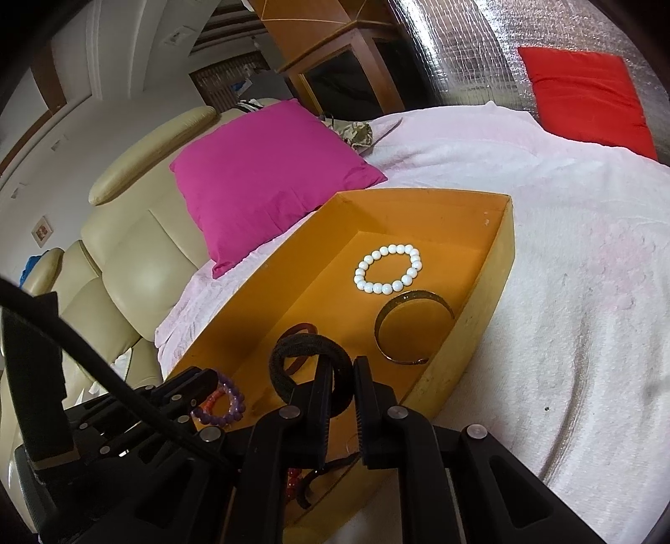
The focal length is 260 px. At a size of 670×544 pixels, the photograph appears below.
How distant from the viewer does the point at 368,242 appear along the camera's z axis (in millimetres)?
296

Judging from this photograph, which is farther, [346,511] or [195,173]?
[195,173]

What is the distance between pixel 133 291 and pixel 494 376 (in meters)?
0.697

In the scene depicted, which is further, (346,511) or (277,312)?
(277,312)

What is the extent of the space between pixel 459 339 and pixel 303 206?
0.405 metres

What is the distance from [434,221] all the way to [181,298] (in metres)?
0.520

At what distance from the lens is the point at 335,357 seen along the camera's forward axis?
4.64 inches

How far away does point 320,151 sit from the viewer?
0.462 meters

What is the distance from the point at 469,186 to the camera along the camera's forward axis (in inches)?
12.37

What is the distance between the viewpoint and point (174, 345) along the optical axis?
1.385ft

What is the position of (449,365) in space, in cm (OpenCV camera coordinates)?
(5.8, 3.7, 12.4)

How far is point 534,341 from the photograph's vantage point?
5.50 inches

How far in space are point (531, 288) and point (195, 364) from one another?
317 mm

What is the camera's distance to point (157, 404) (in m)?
0.129

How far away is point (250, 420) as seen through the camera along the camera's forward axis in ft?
0.662

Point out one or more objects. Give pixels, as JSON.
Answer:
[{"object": "metal bangle", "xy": [412, 328]}, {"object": "black hair tie", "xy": [307, 350]}]

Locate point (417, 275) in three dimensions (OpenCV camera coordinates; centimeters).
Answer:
(7.0, -1.7, 22.2)

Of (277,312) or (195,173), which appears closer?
(277,312)
